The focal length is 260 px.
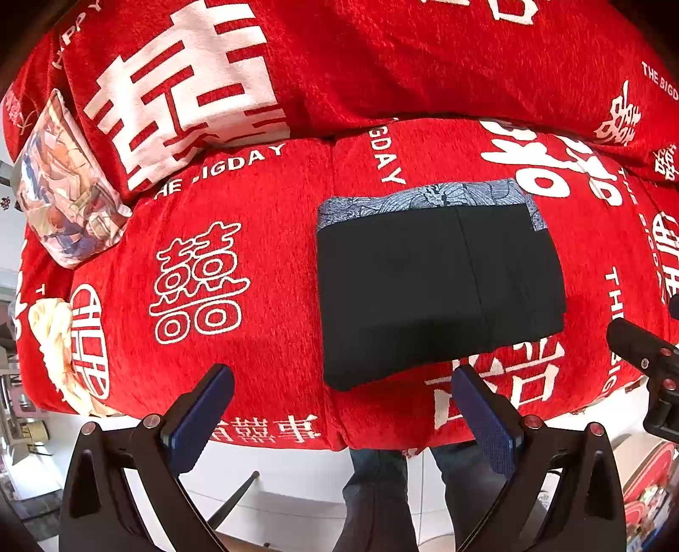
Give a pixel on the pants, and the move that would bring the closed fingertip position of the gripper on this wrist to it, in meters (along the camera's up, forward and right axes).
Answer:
(437,280), offset (0.042, 0.119, 0.095)

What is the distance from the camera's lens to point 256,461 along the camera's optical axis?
757 mm

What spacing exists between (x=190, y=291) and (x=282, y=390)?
0.676 feet

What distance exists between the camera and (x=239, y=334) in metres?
0.35

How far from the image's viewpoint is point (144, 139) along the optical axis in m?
0.31

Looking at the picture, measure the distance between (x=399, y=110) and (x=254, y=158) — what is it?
0.26 meters

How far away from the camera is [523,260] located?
0.24 meters

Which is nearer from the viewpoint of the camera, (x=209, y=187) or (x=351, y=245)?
(x=351, y=245)

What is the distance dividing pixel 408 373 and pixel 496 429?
245 millimetres

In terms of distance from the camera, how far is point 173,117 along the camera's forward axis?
0.959ft

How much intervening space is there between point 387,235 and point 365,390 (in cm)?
19.1

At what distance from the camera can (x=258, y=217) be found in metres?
0.38

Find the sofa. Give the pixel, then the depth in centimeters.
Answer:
[255, 255], 36.5 centimeters

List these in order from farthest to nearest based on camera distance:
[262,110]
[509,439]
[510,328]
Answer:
[262,110]
[510,328]
[509,439]

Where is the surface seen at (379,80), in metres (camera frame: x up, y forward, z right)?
(0.302, 0.297, 0.055)

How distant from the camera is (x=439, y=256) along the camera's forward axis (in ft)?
0.83

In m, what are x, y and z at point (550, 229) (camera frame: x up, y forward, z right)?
(0.088, 0.302, 0.316)

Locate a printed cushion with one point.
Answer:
(68, 191)

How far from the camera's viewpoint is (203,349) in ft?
1.14
